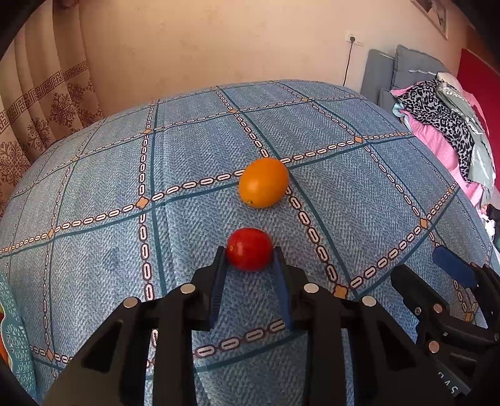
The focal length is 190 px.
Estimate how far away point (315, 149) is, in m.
0.20
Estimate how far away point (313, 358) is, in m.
0.04
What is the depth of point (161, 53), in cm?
61.6
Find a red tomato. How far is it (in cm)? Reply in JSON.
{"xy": [249, 250], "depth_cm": 10.7}
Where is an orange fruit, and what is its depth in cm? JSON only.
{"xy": [264, 179], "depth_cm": 13.4}
